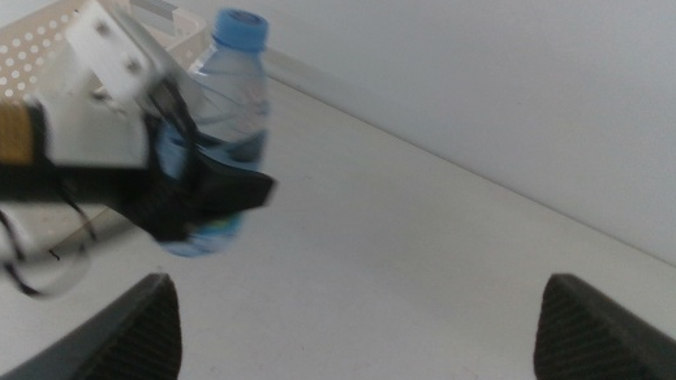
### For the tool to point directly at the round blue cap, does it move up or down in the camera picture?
up

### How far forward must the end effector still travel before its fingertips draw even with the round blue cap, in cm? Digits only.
24.7

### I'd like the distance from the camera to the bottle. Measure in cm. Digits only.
33.6

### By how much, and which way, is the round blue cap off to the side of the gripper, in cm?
left 5.6

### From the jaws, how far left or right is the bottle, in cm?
left 6.2

